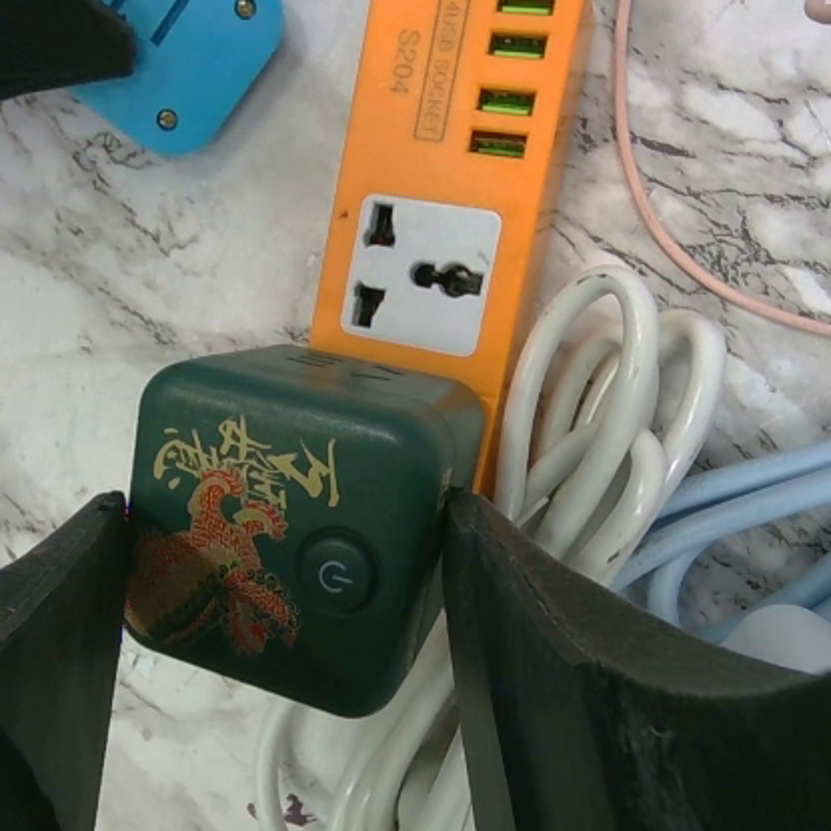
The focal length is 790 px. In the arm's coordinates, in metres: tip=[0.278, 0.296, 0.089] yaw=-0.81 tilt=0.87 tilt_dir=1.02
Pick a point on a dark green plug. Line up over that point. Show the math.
Dark green plug: pixel (295, 469)
Where the gripper would land: (303, 513)
Gap right in the image ≈ 0.005 m
Gap up in the image ≈ 0.009 m
Image right, in the arm's axes = (cos(yaw), sin(yaw)) = (cos(-0.81), sin(-0.81)) = (0.689, -0.724)
Image up, in the arm's axes = (-sin(yaw), cos(yaw)) = (0.724, 0.689)
Move = gap right × image right + gap up × image up = 0.005 × (0.689, -0.724) + 0.009 × (0.724, 0.689) = (0.010, 0.003) m
Target = tip + move = (0.278, 0.296) + (0.010, 0.003) = (0.288, 0.299) m
Distance to move = √(0.010² + 0.003²) = 0.010 m
Lined up before the move (within 0.02 m)? 0.010 < 0.02, so yes
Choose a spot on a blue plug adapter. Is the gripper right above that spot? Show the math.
Blue plug adapter: pixel (201, 9)
Where the gripper would land: (303, 513)
Gap right in the image ≈ -0.046 m
Gap up in the image ≈ 0.125 m
Image right, in the arm's axes = (cos(yaw), sin(yaw)) = (cos(-0.81), sin(-0.81)) = (0.689, -0.724)
Image up, in the arm's axes = (-sin(yaw), cos(yaw)) = (0.724, 0.689)
Move = gap right × image right + gap up × image up = -0.046 × (0.689, -0.724) + 0.125 × (0.724, 0.689) = (0.059, 0.119) m
Target = tip + move = (0.278, 0.296) + (0.059, 0.119) = (0.337, 0.415) m
Distance to move = √(0.059² + 0.119²) = 0.133 m
Lined up (within 0.02 m)? 0.133 ≥ 0.02, so no
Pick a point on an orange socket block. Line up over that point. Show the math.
Orange socket block: pixel (473, 59)
Where the gripper would land: (303, 513)
Gap right in the image ≈ 0.027 m
Gap up in the image ≈ 0.097 m
Image right, in the arm's axes = (cos(yaw), sin(yaw)) = (cos(-0.81), sin(-0.81)) = (0.689, -0.724)
Image up, in the arm's axes = (-sin(yaw), cos(yaw)) = (0.724, 0.689)
Move = gap right × image right + gap up × image up = 0.027 × (0.689, -0.724) + 0.097 × (0.724, 0.689) = (0.089, 0.047) m
Target = tip + move = (0.278, 0.296) + (0.089, 0.047) = (0.367, 0.343) m
Distance to move = √(0.089² + 0.047²) = 0.101 m
Lined up before the move (within 0.02 m)? 0.101 ≥ 0.02, so no
